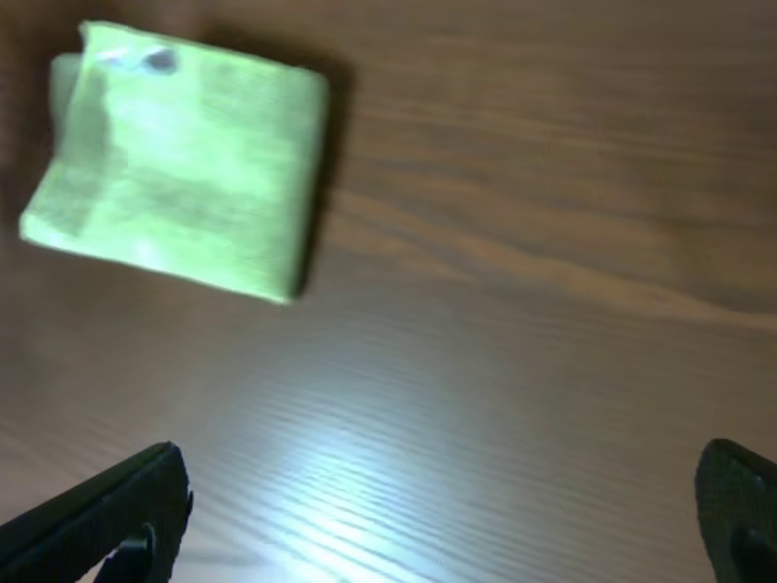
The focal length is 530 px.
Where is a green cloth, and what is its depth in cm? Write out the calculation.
Location: (174, 193)
Edges: (57, 130), (311, 189)
Size in pixels = √((311 − 57)² + (189 − 130)²) = 261 px
Actual size ≈ 14.3 cm
Depth = focal length × actual size ÷ size in pixels = 530 × 14.3 ÷ 261 = 29.0 cm
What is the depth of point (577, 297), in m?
0.257
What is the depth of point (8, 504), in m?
0.343
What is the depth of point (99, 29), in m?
0.273
